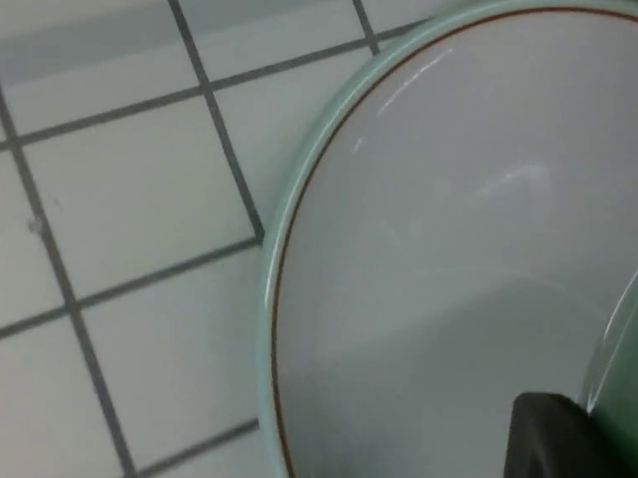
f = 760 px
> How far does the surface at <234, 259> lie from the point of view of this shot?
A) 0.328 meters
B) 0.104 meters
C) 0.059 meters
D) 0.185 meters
D
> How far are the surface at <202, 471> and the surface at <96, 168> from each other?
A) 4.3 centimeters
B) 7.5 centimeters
B
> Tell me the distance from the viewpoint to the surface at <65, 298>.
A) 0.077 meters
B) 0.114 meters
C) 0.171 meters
C
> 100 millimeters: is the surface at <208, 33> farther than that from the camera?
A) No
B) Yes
B
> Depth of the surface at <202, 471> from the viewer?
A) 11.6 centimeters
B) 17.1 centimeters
B
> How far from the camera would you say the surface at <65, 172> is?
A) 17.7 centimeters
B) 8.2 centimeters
A
